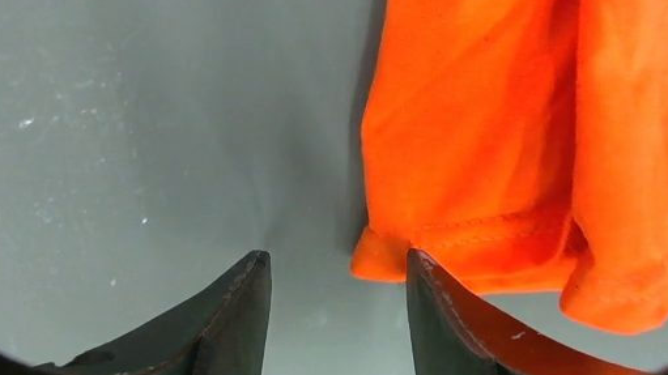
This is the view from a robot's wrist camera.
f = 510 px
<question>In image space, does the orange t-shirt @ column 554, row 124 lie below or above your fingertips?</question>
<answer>above</answer>
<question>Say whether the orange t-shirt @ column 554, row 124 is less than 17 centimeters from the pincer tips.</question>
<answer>yes</answer>
